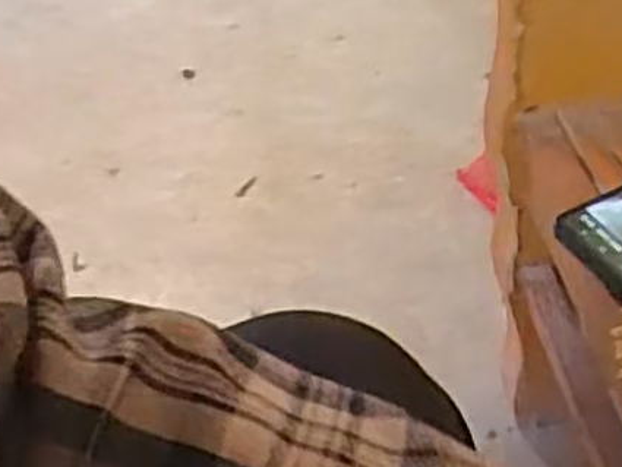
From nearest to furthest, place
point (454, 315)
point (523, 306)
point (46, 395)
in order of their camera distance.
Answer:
point (46, 395), point (523, 306), point (454, 315)

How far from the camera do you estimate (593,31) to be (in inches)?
26.28

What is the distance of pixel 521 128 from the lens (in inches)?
28.39

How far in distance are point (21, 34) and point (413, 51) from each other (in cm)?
67.8

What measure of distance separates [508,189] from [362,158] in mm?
529

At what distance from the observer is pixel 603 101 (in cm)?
70.1

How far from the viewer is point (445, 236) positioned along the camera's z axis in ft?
3.911

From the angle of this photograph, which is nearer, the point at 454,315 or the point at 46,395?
the point at 46,395

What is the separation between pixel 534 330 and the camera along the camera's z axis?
77.9 centimetres

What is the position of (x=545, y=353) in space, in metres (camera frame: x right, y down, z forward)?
(0.175, 0.090, 0.759)

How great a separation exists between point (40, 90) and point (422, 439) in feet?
4.252

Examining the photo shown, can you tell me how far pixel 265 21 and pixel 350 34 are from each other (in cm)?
13.8

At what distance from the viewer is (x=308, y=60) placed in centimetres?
152.3

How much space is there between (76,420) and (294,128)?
1100 mm

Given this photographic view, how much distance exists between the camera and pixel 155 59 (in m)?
1.598

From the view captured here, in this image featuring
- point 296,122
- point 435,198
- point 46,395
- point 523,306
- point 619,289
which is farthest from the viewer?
point 296,122

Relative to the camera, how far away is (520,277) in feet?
2.630

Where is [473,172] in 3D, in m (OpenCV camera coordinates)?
(0.194, -0.074, 1.216)

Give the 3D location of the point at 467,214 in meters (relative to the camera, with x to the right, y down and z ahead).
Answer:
(0.186, -0.023, 1.209)

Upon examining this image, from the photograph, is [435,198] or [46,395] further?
[435,198]

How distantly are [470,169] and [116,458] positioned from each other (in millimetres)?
977

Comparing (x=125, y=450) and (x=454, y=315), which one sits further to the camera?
(x=454, y=315)

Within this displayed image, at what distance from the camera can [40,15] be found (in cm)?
175.8
